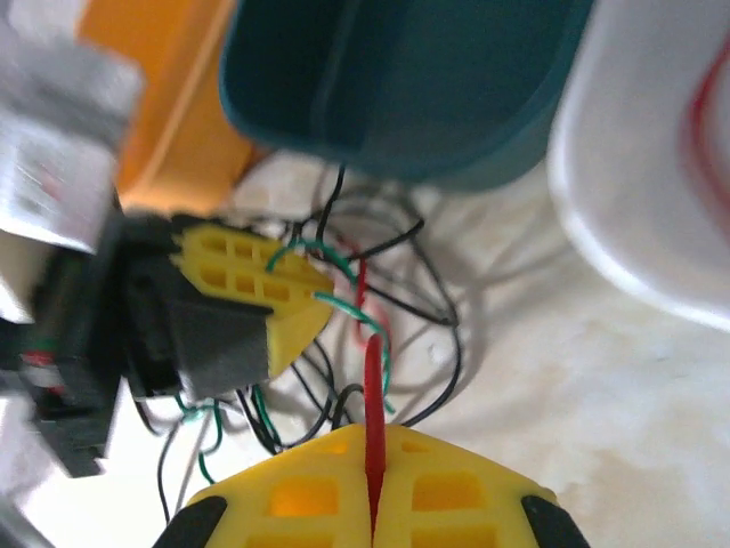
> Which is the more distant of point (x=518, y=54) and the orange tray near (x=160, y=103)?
the orange tray near (x=160, y=103)
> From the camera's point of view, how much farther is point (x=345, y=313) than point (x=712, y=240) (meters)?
0.079 m
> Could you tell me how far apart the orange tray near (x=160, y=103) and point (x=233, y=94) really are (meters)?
0.174 m
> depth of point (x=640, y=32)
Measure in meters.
0.155 m
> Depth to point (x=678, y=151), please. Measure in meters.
0.170 m
